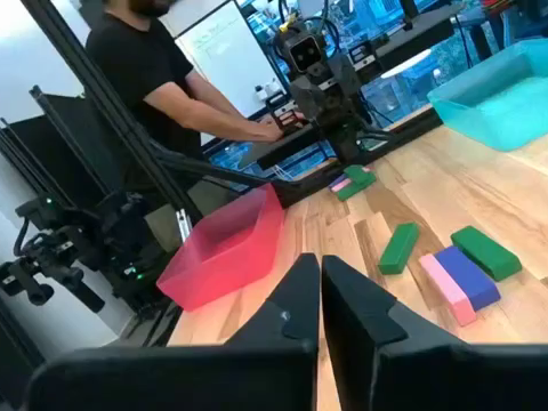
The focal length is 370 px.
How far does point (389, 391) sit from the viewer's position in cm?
5.6

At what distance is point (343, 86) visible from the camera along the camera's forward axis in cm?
53.7

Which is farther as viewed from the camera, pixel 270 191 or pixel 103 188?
pixel 103 188

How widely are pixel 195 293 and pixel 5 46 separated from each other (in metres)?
3.50

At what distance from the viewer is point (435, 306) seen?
32.1 centimetres

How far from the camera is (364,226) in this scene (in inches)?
20.48

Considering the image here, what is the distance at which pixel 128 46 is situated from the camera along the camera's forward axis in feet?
3.23

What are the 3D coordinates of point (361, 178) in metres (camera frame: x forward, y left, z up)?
(0.634, -0.152, 0.046)

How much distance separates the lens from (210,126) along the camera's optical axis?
107.8 cm

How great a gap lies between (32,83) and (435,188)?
11.702 ft

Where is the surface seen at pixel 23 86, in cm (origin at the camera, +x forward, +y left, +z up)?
(306.6, 202.1, 96.4)

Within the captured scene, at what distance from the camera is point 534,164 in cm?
41.6

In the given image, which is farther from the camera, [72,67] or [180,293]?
[72,67]

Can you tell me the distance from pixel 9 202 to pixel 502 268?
10.523ft

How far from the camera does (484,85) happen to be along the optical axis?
0.66 meters

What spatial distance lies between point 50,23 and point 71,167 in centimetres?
248.8

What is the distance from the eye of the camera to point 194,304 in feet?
1.95

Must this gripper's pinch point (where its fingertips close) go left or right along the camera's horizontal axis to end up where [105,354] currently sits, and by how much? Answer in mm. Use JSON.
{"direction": "left", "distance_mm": 32}

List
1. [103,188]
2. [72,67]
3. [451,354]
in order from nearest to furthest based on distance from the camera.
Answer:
[451,354] → [72,67] → [103,188]

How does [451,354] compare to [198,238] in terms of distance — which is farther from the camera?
[198,238]

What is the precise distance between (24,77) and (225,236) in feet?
10.47

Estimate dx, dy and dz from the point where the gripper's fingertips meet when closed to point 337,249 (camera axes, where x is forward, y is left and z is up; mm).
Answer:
(401, -72, -42)

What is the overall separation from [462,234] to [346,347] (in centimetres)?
33.1

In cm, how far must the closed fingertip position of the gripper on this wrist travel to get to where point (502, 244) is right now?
30.6

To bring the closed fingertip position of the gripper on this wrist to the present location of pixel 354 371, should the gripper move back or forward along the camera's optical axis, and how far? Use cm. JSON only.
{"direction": "back", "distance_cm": 3.6}

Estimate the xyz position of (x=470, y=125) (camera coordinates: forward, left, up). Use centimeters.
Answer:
(54.4, -29.8, 12.2)

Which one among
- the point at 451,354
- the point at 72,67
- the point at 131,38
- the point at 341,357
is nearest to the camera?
the point at 451,354
